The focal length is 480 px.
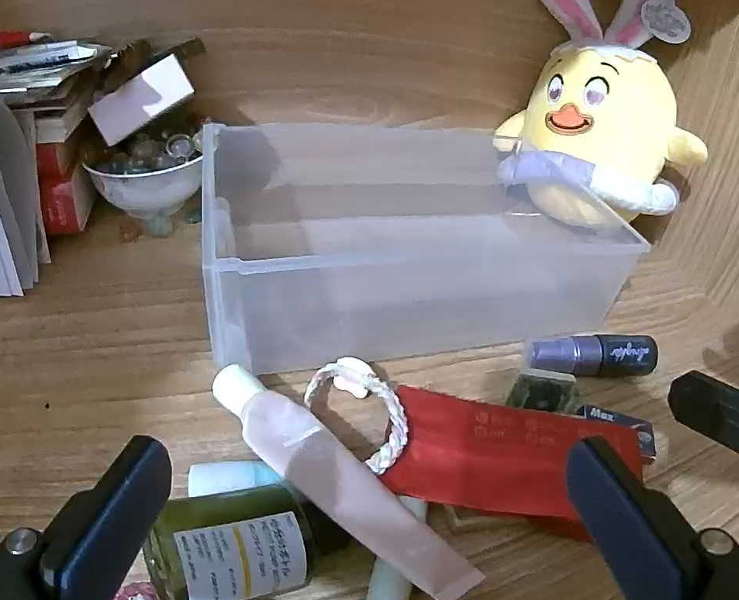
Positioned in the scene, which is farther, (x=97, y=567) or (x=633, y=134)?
(x=633, y=134)

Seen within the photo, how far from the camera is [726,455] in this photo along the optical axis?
228 mm

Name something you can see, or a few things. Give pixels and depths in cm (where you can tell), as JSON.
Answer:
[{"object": "green bottle", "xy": [237, 555], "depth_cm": 12.7}, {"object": "red pouch", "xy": [510, 463], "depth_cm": 19.1}, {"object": "white braided bracelet", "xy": [361, 416]}, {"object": "pink tube", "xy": [347, 478], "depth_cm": 17.5}, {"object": "clear plastic bin", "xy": [416, 276]}, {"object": "purple spray bottle", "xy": [589, 352], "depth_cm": 25.9}]

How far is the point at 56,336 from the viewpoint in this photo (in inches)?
9.31

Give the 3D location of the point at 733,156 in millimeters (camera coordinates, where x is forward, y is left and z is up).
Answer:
(322, -326, 131)

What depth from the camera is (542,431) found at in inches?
8.07

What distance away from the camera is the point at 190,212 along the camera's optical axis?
0.34 m

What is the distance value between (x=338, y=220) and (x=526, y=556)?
27.2 centimetres

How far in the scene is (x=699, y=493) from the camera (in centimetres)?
20.7

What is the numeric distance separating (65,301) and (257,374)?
142mm

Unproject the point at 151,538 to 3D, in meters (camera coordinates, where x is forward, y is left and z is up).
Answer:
(0.124, 0.068, -0.074)

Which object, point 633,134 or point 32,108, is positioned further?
point 633,134

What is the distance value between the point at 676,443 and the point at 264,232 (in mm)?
312

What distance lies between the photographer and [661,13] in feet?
1.09

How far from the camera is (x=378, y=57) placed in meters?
0.39

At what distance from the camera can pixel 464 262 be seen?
222 millimetres

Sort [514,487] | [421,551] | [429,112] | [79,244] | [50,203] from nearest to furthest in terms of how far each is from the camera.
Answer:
[421,551]
[514,487]
[50,203]
[79,244]
[429,112]

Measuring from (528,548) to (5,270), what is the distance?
32.7 cm
